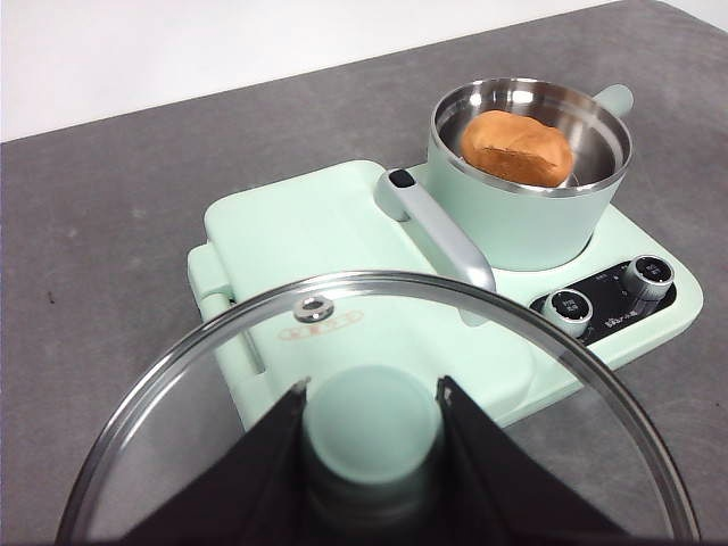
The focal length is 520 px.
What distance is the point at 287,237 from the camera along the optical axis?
400 mm

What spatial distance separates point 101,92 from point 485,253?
0.513 meters

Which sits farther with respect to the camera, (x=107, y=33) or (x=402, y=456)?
(x=107, y=33)

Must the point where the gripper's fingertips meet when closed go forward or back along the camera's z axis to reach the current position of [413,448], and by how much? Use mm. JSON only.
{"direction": "back", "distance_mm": 23}

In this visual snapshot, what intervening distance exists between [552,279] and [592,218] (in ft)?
0.185

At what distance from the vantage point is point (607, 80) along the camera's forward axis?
748 mm

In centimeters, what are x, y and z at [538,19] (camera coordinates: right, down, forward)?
(27.9, -42.7, 87.4)

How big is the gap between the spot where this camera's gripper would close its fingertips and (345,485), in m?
0.029

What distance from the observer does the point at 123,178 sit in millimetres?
576

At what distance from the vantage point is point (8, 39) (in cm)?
54.6

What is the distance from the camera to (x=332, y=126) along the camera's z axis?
2.138 ft

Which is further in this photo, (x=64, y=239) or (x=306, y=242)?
(x=64, y=239)

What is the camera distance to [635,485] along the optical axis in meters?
0.143

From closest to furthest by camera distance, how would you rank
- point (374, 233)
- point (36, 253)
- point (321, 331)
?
point (321, 331) < point (374, 233) < point (36, 253)

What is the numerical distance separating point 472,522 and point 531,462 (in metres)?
0.014

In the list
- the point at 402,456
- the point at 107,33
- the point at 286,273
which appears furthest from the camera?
the point at 107,33

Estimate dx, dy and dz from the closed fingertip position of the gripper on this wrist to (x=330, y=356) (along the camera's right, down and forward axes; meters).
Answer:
(-0.016, 0.001, 0.066)

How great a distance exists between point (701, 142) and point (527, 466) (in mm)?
716

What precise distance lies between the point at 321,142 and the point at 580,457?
53.0 centimetres

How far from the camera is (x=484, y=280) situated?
0.331 metres

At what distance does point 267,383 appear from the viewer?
7.27 inches

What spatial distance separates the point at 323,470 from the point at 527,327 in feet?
0.328

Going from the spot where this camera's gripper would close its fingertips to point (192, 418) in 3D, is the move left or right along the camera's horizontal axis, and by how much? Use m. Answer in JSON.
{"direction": "left", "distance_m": 0.059}

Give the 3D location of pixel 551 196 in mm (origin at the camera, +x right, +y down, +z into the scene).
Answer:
(125, -54, 361)

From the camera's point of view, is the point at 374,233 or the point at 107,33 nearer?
the point at 374,233

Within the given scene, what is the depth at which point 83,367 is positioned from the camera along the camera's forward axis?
41.8cm

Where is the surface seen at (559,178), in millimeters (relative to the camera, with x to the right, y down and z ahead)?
(148, -76, 411)
